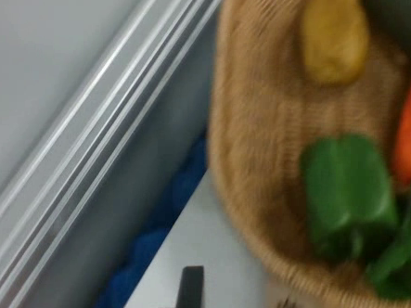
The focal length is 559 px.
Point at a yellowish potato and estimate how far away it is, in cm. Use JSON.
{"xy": [334, 31], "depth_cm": 45.6}
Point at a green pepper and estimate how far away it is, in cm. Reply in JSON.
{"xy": [348, 194], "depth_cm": 39.2}
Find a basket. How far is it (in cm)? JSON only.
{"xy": [241, 147], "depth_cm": 46.2}
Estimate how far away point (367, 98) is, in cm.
48.5
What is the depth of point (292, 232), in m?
0.446
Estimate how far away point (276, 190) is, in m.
0.461
